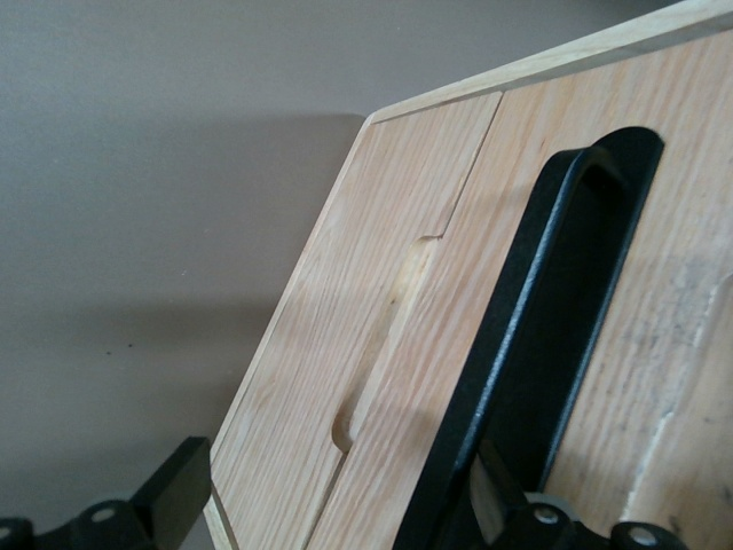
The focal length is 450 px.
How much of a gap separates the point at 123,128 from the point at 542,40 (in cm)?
43.3

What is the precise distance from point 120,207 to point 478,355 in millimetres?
269

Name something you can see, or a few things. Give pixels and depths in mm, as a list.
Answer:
- long black bar handle (515, 345): 135 mm
- rounded notch (386, 332): 242 mm

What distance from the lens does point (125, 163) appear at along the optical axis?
0.975 ft

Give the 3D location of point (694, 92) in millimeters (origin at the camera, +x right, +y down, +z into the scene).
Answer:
(114, -66, 155)

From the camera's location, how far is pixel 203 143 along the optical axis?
0.321m

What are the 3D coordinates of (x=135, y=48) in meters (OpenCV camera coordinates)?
(-0.155, -0.154, 0.291)

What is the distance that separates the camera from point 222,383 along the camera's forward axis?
1.159 ft

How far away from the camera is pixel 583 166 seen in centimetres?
14.3

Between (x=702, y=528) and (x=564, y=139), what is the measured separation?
0.149 metres

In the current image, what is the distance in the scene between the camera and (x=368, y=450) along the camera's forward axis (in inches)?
8.49

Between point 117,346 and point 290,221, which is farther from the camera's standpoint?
point 290,221

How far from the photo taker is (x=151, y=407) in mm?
327

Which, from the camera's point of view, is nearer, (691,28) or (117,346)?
(691,28)

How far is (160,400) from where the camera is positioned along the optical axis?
0.330 m

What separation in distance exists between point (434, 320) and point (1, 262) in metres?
0.264

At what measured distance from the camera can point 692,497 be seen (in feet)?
0.368

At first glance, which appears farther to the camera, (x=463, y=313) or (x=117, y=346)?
(x=117, y=346)
